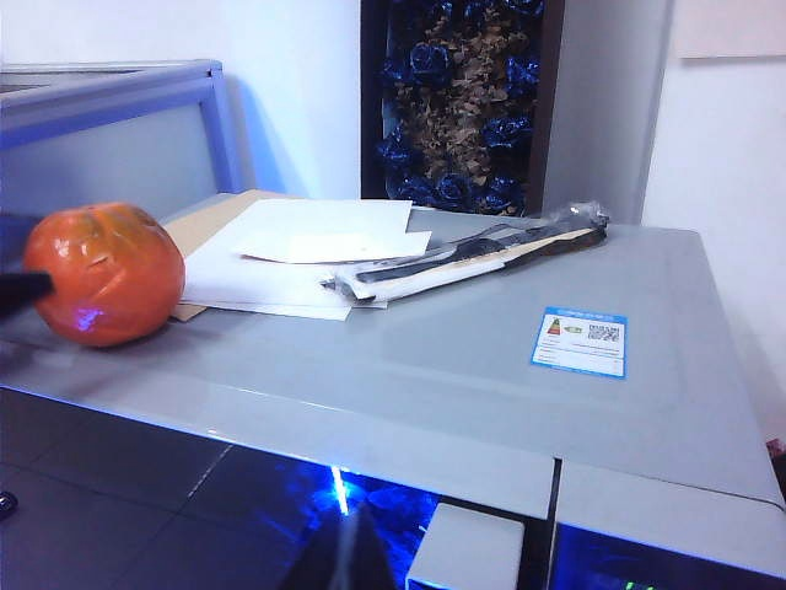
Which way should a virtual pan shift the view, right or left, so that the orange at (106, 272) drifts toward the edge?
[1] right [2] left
[1] right
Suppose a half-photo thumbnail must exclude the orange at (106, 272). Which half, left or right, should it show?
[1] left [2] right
[2] right
